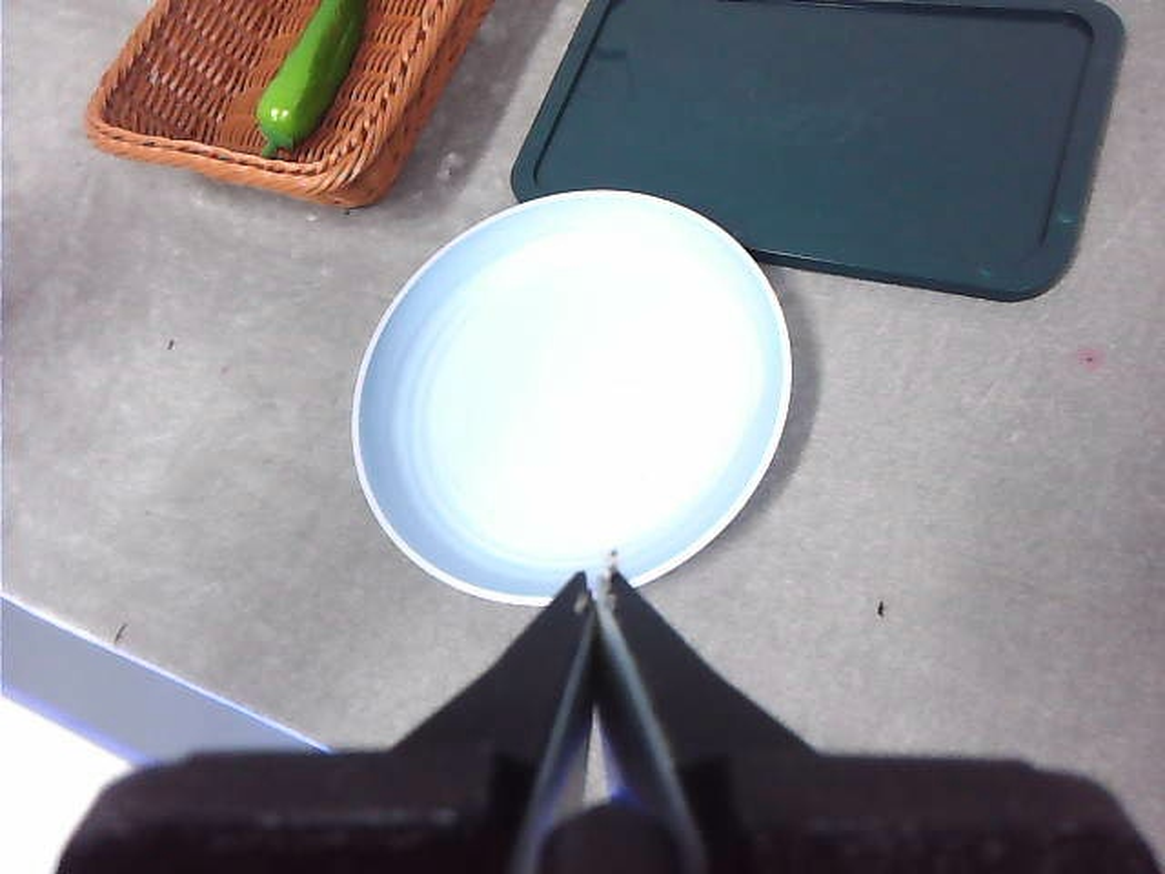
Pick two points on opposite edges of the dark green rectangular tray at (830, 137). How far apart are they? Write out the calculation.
Real span: about 26.9 cm
Edge pixels: (555, 72), (1098, 159)
Apparent span = sqrt((1098 - 555)^2 + (159 - 72)^2) = 550 px
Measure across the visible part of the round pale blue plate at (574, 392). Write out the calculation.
Real span: about 19.8 cm
Edge pixels: (354, 439), (791, 351)
Apparent span = sqrt((791 - 354)^2 + (439 - 351)^2) = 446 px
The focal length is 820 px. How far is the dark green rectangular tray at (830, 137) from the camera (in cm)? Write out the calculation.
Distance from the camera = focal length * real span / apparent span = 820 * 26.9 / 550 = 40.1 cm
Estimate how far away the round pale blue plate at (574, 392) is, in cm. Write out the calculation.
Distance from the camera = focal length * real span / apparent span = 820 * 19.8 / 446 = 36.4 cm
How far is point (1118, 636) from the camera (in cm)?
29.2
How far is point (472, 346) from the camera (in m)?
0.41
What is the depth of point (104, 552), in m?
0.41
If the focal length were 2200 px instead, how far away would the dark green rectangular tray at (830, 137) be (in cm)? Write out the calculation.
Distance from the camera = focal length * real span / apparent span = 2200 * 26.9 / 550 = 107.6 cm
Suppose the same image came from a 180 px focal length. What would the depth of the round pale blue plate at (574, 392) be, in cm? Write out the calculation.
Distance from the camera = focal length * real span / apparent span = 180 * 19.8 / 446 = 8.0 cm
